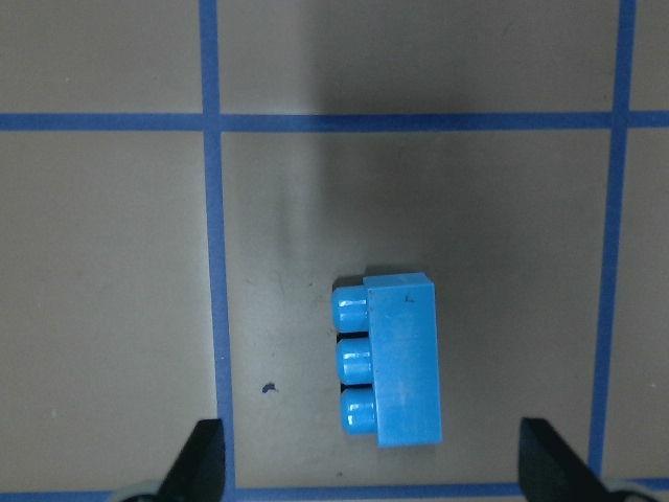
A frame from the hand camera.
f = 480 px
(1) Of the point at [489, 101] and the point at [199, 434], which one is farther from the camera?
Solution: The point at [489, 101].
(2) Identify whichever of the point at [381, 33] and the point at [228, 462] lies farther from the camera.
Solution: The point at [228, 462].
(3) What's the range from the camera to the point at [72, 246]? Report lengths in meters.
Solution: Approximately 0.288 meters.
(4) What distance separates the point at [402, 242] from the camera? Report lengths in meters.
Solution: Approximately 0.291 meters.
